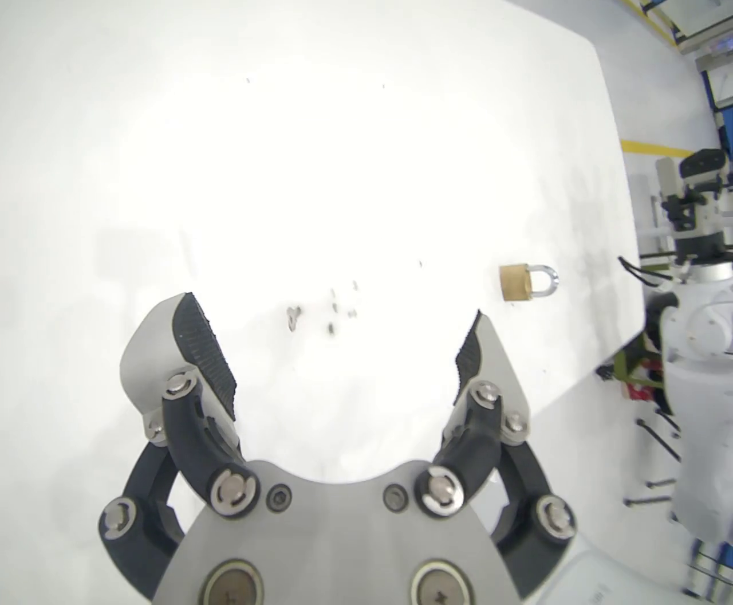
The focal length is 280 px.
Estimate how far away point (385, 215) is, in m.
0.27
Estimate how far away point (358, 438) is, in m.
0.26
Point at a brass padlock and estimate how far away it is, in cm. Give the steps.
Position in the image: (515, 278)
Edge pixels: (529, 265), (530, 300)
Size in pixels = √((530 − 529)² + (300 − 265)²) = 35 px
True size ≈ 4.2 cm
Depth = focal length × true size ÷ size in pixels = 280 × 4.2 ÷ 35 = 33.6 cm
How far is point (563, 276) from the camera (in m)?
0.40
